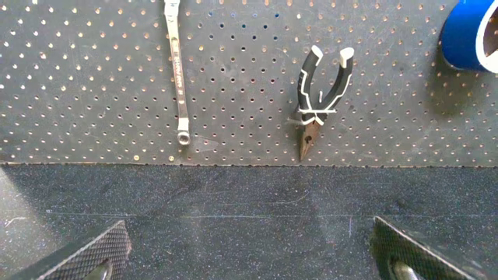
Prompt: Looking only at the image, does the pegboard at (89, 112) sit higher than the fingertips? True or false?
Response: True.

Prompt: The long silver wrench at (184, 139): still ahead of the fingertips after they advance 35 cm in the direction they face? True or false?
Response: false

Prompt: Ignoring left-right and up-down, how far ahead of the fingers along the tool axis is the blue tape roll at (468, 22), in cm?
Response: 25.3 cm.

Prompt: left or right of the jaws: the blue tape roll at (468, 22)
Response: Hmm, right.

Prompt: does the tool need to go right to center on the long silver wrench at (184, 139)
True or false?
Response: false

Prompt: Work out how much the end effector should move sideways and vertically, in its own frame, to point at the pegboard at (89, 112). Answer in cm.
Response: In the tool frame, pointing the fingers straight at the pegboard at (89, 112) calls for a shift of 22.6 cm left and 4.4 cm down.

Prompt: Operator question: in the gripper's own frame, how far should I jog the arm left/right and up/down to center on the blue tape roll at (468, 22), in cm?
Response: Aligning the claw with the blue tape roll at (468, 22) in the end effector's frame takes 23.3 cm right and 6.8 cm up.

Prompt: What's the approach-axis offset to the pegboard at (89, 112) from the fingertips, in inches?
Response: 9.3 in along the approach axis.

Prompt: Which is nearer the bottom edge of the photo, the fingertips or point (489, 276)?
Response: Point (489, 276) is closer to the bottom edge than the fingertips.

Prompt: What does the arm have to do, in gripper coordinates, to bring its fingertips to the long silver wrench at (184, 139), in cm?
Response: It's 10.1 cm left, 8.4 cm down and 24.4 cm forward.

